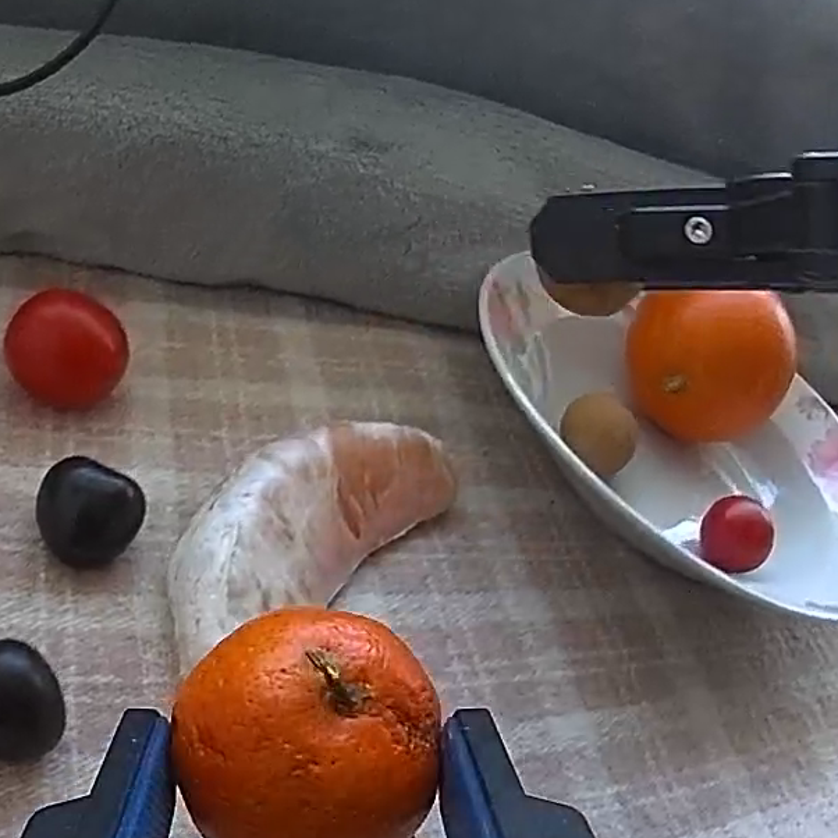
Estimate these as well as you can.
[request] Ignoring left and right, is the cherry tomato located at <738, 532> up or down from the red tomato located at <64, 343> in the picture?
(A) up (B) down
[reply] B
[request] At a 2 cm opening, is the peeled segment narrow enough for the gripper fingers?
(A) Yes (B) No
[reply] B
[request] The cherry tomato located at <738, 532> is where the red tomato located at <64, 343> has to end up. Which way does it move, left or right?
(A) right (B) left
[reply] A
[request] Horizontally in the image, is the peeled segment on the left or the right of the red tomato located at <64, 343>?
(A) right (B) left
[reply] A
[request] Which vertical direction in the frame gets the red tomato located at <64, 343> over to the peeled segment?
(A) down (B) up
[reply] A
